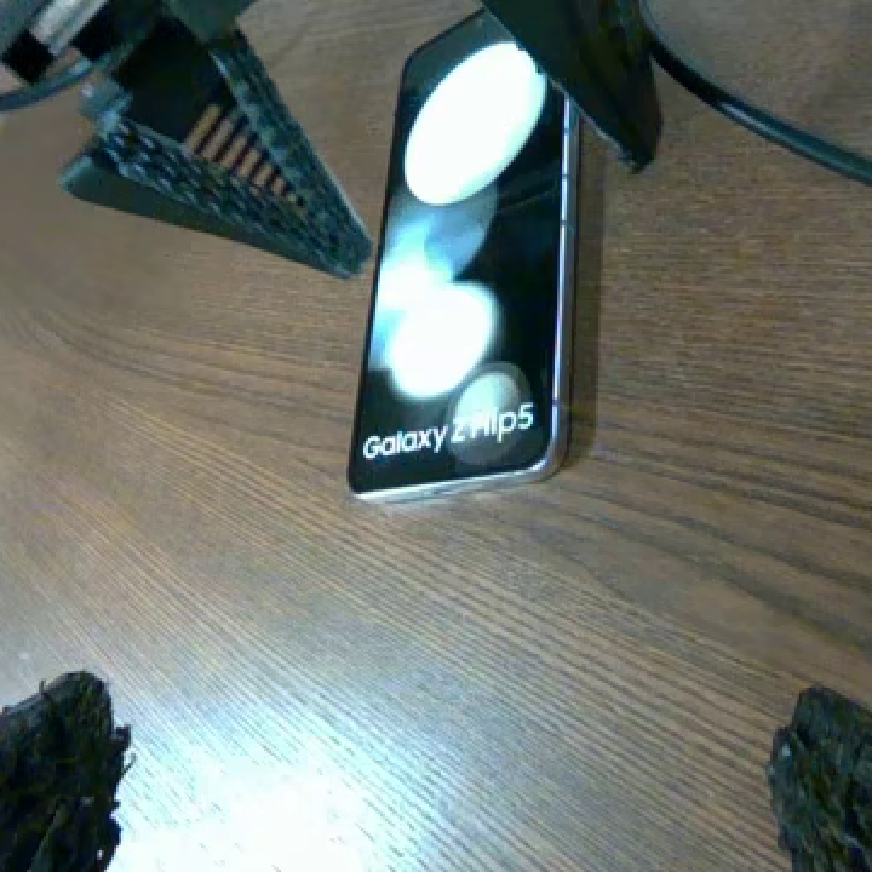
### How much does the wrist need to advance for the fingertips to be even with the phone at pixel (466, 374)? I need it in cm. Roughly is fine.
roughly 13 cm

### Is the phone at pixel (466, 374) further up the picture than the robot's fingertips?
yes

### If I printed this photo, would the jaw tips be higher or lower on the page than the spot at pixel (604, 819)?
higher

